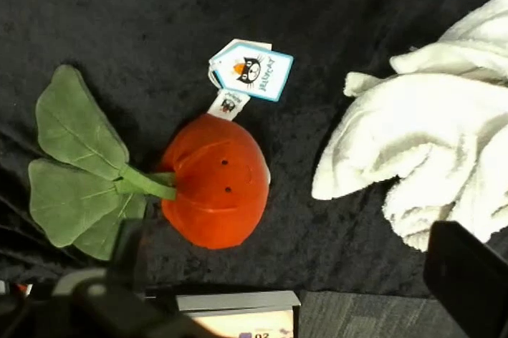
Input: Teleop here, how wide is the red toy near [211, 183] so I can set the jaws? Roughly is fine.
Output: Best guess: 3 in.
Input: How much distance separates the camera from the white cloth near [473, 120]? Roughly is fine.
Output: The depth is 13 in.
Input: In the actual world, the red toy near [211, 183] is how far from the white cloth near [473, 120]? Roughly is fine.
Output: Around 6 in.
